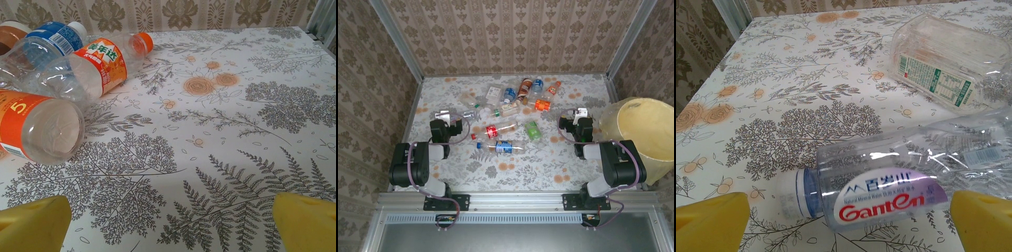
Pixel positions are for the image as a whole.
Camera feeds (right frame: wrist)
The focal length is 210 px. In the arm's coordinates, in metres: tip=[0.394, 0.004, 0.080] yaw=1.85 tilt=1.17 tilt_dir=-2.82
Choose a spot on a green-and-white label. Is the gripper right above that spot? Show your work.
Green-and-white label: at (933, 79)
Where the gripper would land: (853, 215)
Offset right in the picture: about 0.075 m
Offset up in the picture: about 0.118 m
Picture right, in the arm's axes = (cos(yaw), sin(yaw)) = (cos(1.85), sin(1.85)) = (-0.276, 0.961)
Picture up, in the arm's axes = (-sin(yaw), cos(yaw)) = (-0.961, -0.276)
Move = offset right * picture right + offset up * picture up = 0.075 * (-0.276, 0.961) + 0.118 * (-0.961, -0.276) = (-0.134, 0.040) m
New position = tip + move = (0.394, 0.004) + (-0.134, 0.040) = (0.260, 0.044) m
Distance to move = sqrt((-0.134)^2 + 0.040^2) = 0.140 m
Lined up (within 0.02 m)? 0.140 >= 0.02, so no
